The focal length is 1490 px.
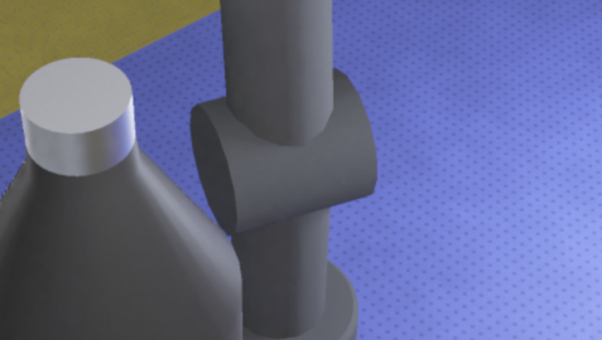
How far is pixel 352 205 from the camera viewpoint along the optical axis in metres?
1.209

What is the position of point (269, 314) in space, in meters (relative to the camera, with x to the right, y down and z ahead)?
(-0.022, 0.102, 1.047)

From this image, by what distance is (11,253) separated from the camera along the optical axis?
41.4 centimetres

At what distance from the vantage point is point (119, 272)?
0.410m

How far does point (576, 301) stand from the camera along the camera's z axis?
45.03 inches

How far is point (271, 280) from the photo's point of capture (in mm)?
1020

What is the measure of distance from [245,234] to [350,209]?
21.9 cm

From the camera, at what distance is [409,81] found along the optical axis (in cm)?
131.7

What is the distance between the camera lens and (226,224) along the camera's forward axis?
96.9 centimetres

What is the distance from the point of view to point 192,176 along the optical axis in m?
1.227

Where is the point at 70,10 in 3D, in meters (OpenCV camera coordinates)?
(-0.377, -0.261, 2.411)
